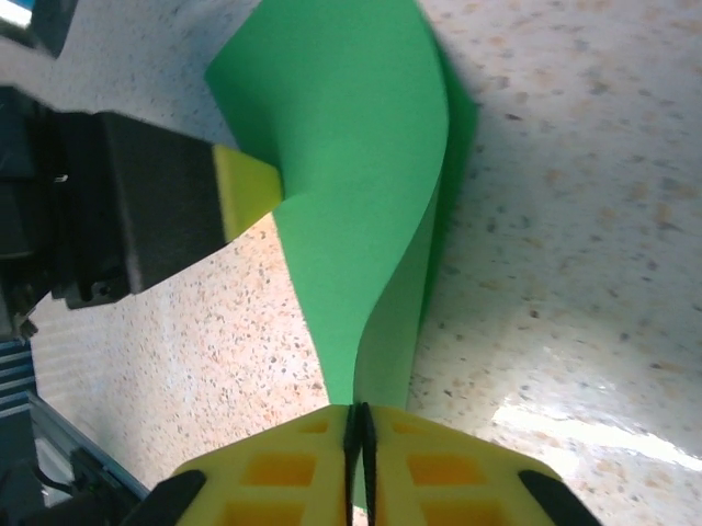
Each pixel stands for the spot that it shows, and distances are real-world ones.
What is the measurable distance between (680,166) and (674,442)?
0.213 feet

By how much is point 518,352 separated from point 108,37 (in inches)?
12.52

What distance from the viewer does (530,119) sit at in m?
0.114

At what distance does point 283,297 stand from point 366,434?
0.401ft

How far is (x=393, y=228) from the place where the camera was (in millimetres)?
148

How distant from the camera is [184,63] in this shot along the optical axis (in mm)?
224

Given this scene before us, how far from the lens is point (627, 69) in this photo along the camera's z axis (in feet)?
0.323

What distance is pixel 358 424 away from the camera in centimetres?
8.5

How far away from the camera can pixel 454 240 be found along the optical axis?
5.25 inches

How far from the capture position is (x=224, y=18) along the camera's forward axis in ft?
0.644

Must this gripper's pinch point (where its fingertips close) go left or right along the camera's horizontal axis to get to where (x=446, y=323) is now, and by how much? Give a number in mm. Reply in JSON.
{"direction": "right", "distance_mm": 29}

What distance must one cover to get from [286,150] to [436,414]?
0.118m

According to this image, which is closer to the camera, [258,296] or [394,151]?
[394,151]

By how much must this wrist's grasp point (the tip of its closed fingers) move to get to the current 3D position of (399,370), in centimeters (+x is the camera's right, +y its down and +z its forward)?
(1.4, 0.0, 5.0)

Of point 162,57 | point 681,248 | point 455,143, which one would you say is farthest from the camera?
point 162,57

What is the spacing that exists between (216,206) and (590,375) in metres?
0.127

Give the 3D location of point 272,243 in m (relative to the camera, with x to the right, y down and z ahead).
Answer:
(-0.036, -0.011, 0.193)

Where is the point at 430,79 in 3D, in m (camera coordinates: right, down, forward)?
(0.024, -0.058, 0.132)

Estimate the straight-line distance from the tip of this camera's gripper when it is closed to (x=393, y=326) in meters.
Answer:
0.049

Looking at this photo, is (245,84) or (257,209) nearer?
(257,209)

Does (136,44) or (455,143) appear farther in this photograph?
(136,44)

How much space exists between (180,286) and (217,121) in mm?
103

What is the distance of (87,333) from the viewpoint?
0.391 meters

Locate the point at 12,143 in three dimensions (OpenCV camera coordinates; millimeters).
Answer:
(-90, -33, 112)

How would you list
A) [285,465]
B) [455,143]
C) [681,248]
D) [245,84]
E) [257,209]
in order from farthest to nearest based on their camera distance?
[245,84], [257,209], [455,143], [681,248], [285,465]

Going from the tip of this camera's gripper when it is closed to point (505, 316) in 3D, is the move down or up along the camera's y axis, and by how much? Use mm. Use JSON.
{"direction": "up", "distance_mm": 20}

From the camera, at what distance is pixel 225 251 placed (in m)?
0.220
